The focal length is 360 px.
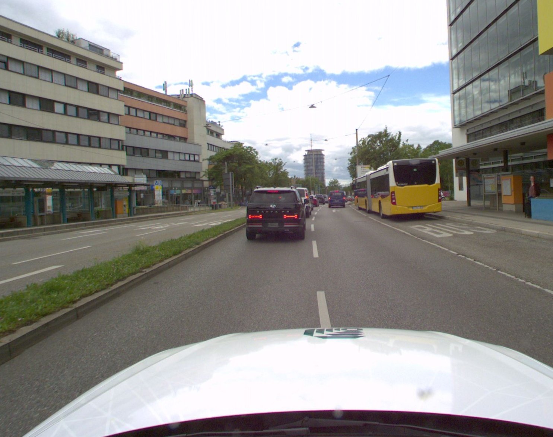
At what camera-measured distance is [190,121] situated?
8229cm

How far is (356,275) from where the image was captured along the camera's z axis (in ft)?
22.2

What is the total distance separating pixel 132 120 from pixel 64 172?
40.0m

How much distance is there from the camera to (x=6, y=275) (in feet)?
28.6

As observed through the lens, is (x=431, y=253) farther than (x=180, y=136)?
No

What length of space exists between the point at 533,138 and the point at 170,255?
14649mm

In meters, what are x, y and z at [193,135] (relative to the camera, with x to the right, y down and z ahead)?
(-17.79, -18.26, 82.30)

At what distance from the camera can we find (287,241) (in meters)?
11.2

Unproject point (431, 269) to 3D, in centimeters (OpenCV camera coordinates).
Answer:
(307, 100, 684)

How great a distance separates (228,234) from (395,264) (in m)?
7.08

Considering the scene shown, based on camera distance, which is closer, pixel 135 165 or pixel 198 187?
pixel 135 165

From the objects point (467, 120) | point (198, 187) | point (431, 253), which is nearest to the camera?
point (431, 253)

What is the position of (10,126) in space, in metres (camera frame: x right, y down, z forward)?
(-29.80, -10.66, 45.59)

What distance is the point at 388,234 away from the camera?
41.3ft

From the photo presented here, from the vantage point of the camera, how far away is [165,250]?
29.5 ft

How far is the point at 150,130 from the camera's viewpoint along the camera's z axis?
240 feet

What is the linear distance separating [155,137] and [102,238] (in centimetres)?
5905

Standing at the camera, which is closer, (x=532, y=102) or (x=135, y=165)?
(x=532, y=102)

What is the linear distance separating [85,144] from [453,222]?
55.3 metres

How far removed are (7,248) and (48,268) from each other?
6874 millimetres

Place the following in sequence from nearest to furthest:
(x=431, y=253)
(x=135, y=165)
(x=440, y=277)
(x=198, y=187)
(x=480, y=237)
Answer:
1. (x=440, y=277)
2. (x=431, y=253)
3. (x=480, y=237)
4. (x=135, y=165)
5. (x=198, y=187)

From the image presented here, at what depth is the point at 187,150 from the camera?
261 ft

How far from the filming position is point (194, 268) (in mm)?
7899
